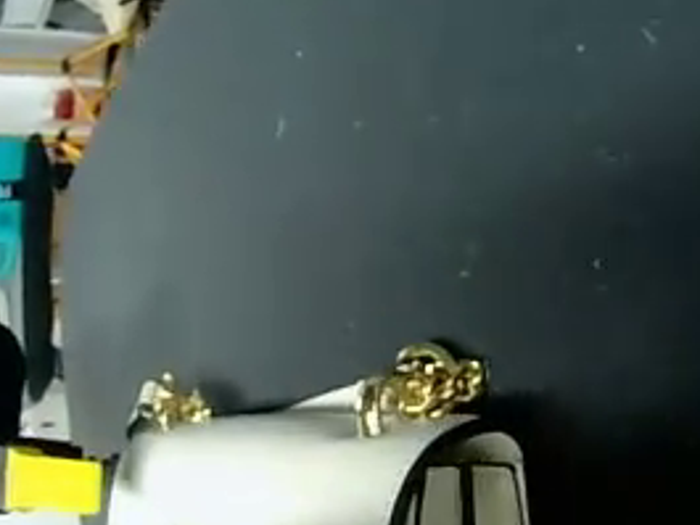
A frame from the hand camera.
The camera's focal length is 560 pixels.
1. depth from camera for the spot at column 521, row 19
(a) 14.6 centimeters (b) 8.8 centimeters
a
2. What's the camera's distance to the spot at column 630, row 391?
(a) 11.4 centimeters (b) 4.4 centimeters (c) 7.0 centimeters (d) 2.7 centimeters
a
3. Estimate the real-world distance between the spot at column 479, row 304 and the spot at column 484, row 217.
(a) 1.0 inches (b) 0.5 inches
a
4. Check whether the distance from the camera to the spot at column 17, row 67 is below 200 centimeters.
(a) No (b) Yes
a
